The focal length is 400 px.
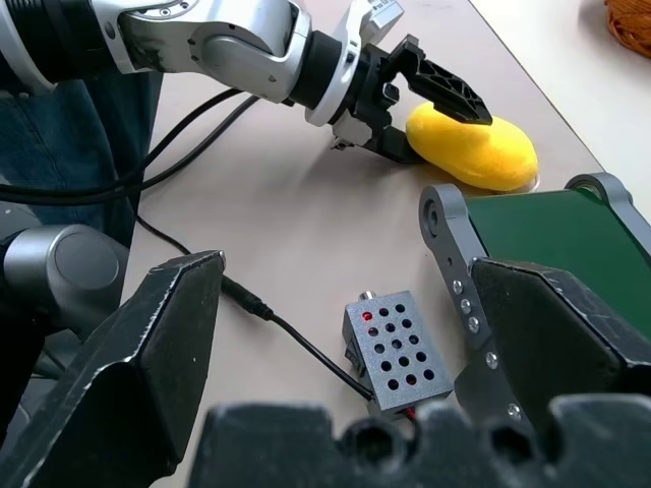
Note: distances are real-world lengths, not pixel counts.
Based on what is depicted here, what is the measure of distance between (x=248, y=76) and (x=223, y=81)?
21mm

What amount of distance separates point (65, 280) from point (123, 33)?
0.213 meters

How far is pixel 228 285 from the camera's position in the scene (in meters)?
0.243

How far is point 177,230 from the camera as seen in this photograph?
0.278 m

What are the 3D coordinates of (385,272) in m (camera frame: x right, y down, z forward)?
(0.042, 0.020, 0.261)

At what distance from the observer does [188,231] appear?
278 millimetres

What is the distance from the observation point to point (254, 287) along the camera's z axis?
0.824ft

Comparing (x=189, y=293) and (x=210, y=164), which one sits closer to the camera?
(x=189, y=293)

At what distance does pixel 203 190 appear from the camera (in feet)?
0.986

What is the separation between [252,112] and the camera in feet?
1.162

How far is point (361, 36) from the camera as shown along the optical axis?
0.908 feet

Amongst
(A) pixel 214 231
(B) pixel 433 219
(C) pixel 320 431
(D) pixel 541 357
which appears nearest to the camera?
(C) pixel 320 431

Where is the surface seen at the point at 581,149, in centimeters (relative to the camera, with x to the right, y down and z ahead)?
(22.2, -7.9, 33.9)

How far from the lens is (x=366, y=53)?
0.260m

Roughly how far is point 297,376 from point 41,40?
0.230m

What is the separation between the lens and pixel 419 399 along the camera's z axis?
186mm

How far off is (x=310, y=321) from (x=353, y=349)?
41mm

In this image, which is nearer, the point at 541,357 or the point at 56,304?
the point at 541,357

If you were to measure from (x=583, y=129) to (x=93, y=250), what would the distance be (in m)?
0.449

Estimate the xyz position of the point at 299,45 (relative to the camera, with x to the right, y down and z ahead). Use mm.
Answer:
(-12, -118, 241)

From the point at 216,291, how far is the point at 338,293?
0.161m

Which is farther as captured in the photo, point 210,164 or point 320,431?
point 210,164

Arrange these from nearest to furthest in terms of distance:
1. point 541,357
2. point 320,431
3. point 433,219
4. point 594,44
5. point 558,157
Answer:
1. point 320,431
2. point 541,357
3. point 433,219
4. point 558,157
5. point 594,44
